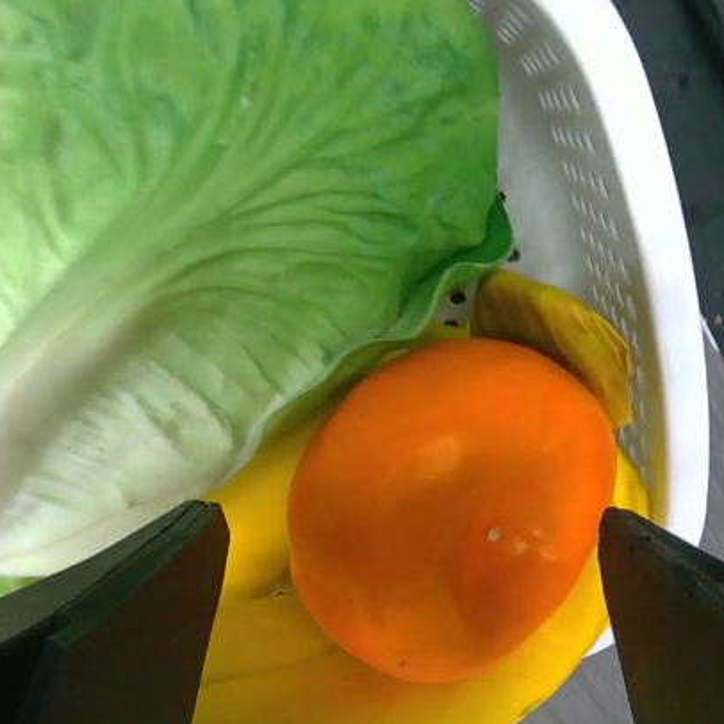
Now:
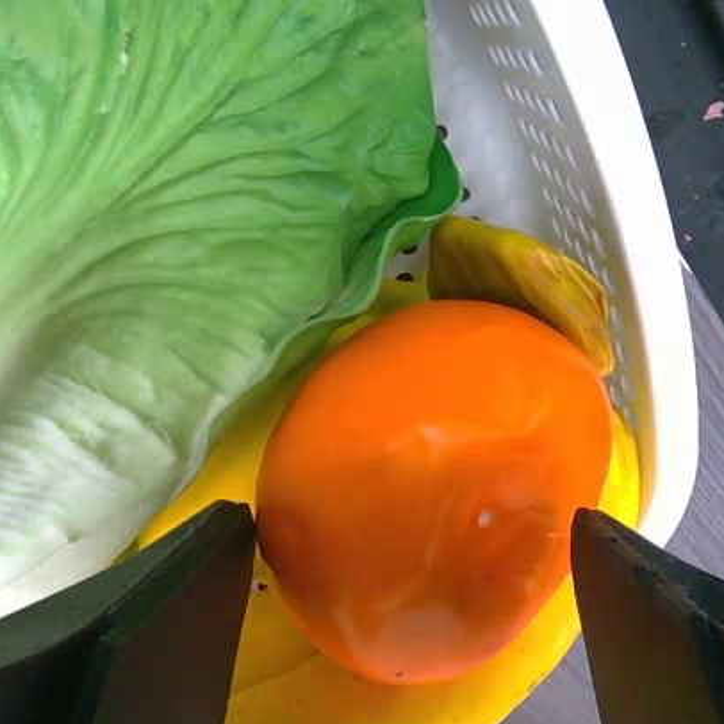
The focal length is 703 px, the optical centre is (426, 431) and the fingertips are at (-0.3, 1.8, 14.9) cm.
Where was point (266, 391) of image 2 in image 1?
[318, 398]
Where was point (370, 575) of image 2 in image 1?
[381, 570]
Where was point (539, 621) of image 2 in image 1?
[538, 643]
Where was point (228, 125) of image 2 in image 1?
[321, 165]
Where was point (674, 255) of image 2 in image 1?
[698, 320]
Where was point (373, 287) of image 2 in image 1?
[425, 318]
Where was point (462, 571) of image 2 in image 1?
[471, 575]
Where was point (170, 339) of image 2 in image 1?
[244, 340]
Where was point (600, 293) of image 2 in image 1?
[624, 350]
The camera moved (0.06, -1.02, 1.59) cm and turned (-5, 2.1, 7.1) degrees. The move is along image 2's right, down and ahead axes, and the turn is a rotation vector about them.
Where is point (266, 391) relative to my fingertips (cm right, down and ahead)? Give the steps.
In image 1: (318, 398)
Lens distortion: small
With the camera's turn undone = (318, 398) rotated by (5, -2.1, -7.1) degrees = (284, 351)
Shift in y = 351 − 391 = -40 px
Pixels from centre = 351 − 431 = -80 px
Depth = (focal length × move down − pixels from centre × move ahead) / shift = (703 × (-1.02) − (-80) × 1.59) / (-40) = (-717.06 − (-127.2)) / (-40) = -589.86 / (-40) = 14.7 cm
Right of the camera = (x − centre x) × depth / focal length = (266 − 426) × 14.7 / 703 = -3.3 cm
Down from the camera = (y − centre y) × depth / focal length = (391 − 431) × 14.7 / 703 = -0.8 cm
From the fingertips = (right, down, depth) − fingertips = (-3.3, -0.8, 14.7) − (-0.3, 1.8, 14.9) = (-3.0, -2.6, -0.2) cm
Is that point where the fingertips would close? no
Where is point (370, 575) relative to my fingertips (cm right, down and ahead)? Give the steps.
In image 1: (381, 570)
Lens distortion: small
With the camera's turn undone = (381, 570) rotated by (5, -2.1, -7.1) degrees = (369, 514)
Shift in y = 514 − 575 = -61 px
Pixels from centre = 514 − 431 = 83 px
Depth = (focal length × move down − pixels from centre × move ahead) / shift = (703 × (-1.02) − 83 × 1.59) / (-61) = (-717.06 − 131.97) / (-61) = -849.03 / (-61) = 13.9 cm
Right of the camera = (x − centre x) × depth / focal length = (370 − 426) × 13.9 / 703 = -1.1 cm
Down from the camera = (y − centre y) × depth / focal length = (575 − 431) × 13.9 / 703 = 2.8 cm
From the fingertips = (right, down, depth) − fingertips = (-1.1, 2.8, 13.9) − (-0.3, 1.8, 14.9) = (-0.8, 1.0, -1.0) cm
Is that point where the fingertips would close? yes
